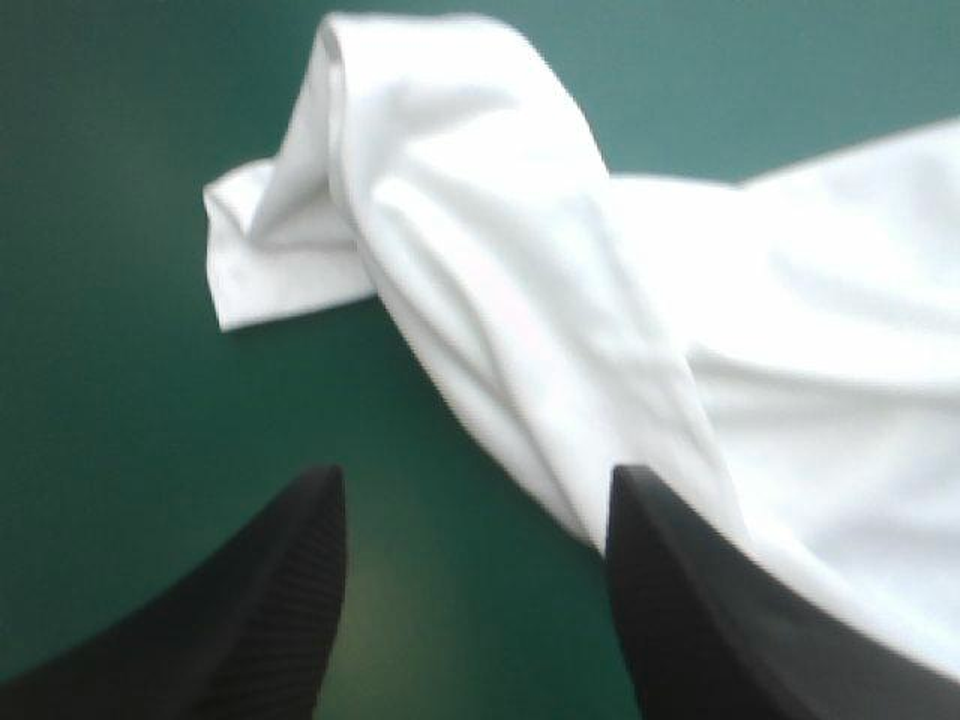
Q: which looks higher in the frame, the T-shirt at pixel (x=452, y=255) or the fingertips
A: The T-shirt at pixel (x=452, y=255).
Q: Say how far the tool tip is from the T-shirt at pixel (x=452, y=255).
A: About 121 millimetres.
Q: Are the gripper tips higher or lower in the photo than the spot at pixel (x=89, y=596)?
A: Higher.
